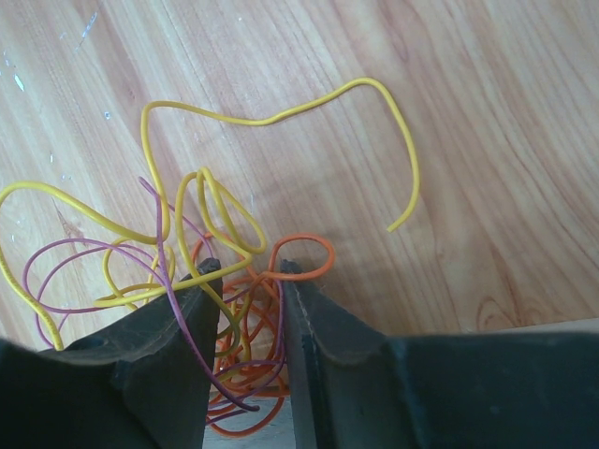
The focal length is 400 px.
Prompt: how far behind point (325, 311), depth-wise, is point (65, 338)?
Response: About 4.1 inches.

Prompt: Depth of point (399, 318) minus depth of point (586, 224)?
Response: About 0.9 inches.

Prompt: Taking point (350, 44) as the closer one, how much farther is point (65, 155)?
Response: About 1.8 inches.

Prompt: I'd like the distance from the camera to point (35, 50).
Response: About 6.7 inches.

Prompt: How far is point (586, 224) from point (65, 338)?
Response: About 8.9 inches.

